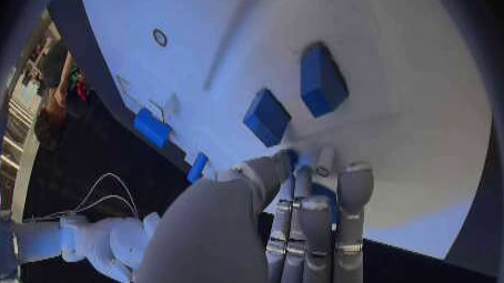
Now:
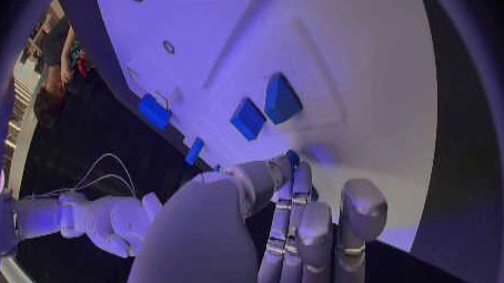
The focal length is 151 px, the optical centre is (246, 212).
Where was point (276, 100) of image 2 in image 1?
[321, 77]
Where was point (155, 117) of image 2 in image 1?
[153, 133]
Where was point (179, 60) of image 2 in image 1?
[174, 54]
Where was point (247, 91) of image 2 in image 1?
[265, 80]
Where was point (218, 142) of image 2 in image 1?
[223, 156]
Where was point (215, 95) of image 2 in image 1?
[220, 95]
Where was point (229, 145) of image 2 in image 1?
[237, 159]
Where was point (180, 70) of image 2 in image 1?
[175, 69]
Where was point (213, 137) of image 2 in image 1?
[218, 149]
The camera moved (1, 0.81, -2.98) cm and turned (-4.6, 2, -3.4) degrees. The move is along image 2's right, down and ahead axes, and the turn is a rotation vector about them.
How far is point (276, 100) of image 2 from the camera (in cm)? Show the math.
Match in image 1: (321, 77)
Lens distortion: too large to triangulate
Estimated depth ≈ 6.6 cm
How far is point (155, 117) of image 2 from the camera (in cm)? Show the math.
Match in image 1: (153, 133)
Lens distortion: too large to triangulate
Estimated depth ≈ 21.4 cm
